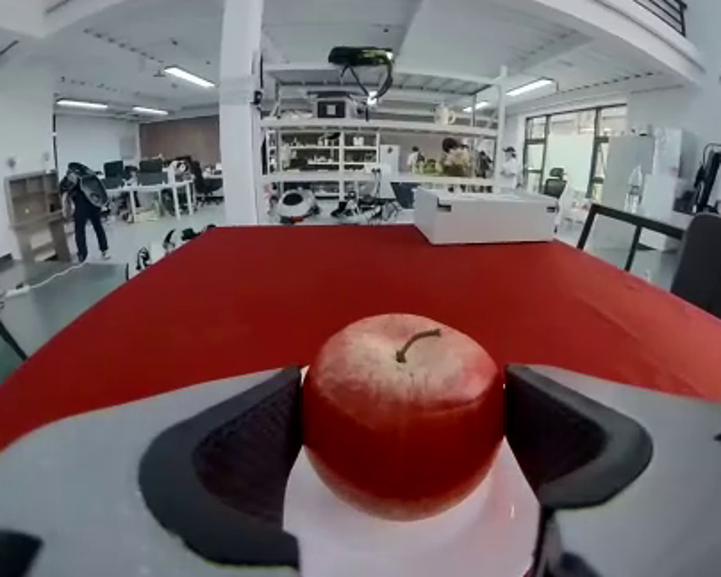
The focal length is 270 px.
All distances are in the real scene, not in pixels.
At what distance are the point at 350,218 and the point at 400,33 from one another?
2773mm

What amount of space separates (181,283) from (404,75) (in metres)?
2.36

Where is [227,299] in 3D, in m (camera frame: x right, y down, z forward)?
(-0.143, 0.015, 0.286)

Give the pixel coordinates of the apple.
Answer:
[406,409]

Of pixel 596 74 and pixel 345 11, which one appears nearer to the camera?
pixel 345 11

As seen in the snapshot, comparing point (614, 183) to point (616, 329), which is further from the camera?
point (614, 183)

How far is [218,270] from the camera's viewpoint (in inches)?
13.78

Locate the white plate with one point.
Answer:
(413,570)

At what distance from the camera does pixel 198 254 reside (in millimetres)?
403

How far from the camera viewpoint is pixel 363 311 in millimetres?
264

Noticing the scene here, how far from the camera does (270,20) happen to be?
2.26 m

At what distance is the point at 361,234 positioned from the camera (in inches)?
19.28

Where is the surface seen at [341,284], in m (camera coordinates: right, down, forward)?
(-0.022, -0.004, 0.317)

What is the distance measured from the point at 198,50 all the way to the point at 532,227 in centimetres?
495.8

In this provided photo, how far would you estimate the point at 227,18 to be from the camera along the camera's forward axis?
130.3 cm

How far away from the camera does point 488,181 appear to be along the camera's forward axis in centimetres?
197.5

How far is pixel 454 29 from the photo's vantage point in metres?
2.24

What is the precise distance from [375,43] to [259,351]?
4.38 metres

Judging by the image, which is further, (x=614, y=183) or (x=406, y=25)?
(x=614, y=183)
